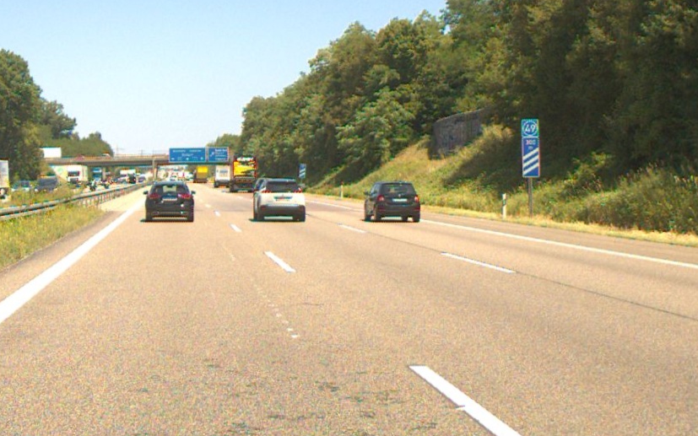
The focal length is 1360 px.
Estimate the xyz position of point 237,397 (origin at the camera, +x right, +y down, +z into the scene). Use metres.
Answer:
(-0.78, 1.20, 9.52)

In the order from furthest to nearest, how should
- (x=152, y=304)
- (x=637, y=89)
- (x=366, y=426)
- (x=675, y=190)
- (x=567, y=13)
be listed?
(x=567, y=13)
(x=637, y=89)
(x=675, y=190)
(x=152, y=304)
(x=366, y=426)

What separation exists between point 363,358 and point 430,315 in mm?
3942

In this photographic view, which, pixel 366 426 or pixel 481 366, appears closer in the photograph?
pixel 366 426

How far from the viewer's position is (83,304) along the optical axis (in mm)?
16320

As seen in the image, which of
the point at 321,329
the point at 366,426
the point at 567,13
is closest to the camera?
the point at 366,426

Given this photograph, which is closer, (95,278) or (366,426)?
(366,426)

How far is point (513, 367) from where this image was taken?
11.4 metres

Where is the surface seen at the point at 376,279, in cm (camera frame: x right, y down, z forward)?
(43, 92, 2163)

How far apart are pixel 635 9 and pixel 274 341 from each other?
43.2m

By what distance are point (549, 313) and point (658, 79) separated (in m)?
35.3

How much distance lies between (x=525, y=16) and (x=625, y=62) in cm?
2176

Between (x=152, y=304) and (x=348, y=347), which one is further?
(x=152, y=304)

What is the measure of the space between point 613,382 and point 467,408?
1.79 m

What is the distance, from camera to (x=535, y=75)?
2775 inches

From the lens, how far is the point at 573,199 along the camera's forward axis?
5047 cm

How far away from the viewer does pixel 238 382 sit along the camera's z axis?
1034cm

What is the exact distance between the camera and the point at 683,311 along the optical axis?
1651 cm

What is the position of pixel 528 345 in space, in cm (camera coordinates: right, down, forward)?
(166, 113, 1303)

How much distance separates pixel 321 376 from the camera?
1068 cm

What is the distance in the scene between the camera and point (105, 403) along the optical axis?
919 cm

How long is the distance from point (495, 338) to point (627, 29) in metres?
42.4

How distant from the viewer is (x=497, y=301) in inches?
691
